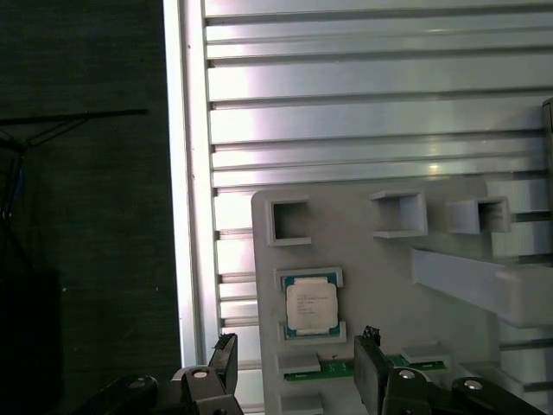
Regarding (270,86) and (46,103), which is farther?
(46,103)

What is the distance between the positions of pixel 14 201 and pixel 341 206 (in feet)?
4.143

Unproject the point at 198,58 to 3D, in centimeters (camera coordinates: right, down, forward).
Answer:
(-7.2, -14.3, 31.6)

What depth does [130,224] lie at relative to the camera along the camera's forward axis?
115.3 cm

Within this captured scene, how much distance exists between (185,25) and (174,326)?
3.381 ft

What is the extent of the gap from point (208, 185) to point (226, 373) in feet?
0.715

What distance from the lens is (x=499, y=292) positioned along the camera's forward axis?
0.595 ft

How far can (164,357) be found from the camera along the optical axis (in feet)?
3.748

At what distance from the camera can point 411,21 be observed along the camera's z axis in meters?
0.321

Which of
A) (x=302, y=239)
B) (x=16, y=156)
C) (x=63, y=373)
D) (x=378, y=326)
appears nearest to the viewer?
(x=302, y=239)

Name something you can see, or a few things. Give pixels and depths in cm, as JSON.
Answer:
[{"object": "cpu", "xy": [312, 308], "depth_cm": 29.2}, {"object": "green board strip", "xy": [333, 368], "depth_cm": 29.2}, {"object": "holder", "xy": [389, 259], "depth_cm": 31.0}]

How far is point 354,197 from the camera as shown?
311 mm

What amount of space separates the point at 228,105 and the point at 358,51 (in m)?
0.132

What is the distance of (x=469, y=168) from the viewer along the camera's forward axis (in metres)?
0.320

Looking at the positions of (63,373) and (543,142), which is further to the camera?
(63,373)

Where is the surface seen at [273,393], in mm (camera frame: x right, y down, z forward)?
(-2, 162, 304)

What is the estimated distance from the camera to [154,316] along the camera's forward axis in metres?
1.146

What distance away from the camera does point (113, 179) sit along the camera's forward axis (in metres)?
1.157
